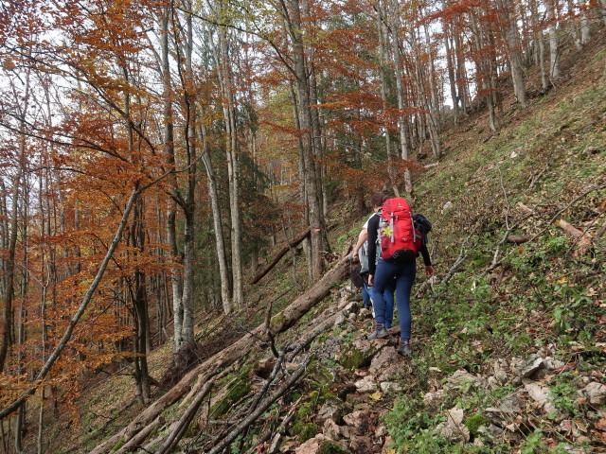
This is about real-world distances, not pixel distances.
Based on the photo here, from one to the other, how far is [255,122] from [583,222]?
1605 cm

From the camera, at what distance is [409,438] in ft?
8.68

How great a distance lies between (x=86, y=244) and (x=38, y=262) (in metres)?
10.1

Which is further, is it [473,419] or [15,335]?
[15,335]

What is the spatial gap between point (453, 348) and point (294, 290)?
28.1 ft

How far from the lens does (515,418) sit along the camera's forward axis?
7.87ft

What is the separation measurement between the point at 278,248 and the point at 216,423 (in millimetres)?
20355

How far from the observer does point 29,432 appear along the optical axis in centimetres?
1475

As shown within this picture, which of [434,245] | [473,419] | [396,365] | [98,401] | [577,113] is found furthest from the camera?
[98,401]

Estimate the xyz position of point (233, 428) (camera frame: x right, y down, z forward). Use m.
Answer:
(-0.78, 2.25, 3.54)

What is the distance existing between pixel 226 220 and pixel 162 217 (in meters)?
7.61

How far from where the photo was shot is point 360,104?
879cm

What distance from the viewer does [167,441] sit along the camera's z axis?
3545mm

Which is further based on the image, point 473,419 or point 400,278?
point 400,278

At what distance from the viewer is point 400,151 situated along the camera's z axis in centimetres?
2009

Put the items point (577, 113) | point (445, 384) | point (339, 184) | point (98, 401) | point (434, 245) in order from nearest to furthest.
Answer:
point (445, 384) < point (434, 245) < point (577, 113) < point (98, 401) < point (339, 184)

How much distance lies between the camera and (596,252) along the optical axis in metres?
3.47

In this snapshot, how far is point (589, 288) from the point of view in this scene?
3178 millimetres

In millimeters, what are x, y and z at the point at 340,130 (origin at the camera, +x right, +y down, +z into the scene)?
(1787, -4638, 15188)

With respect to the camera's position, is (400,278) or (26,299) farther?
(26,299)

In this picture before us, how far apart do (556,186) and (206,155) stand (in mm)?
12296

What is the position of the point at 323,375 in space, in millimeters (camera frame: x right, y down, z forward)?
(241, 1762, 3756)

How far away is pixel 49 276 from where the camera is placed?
12.1 metres
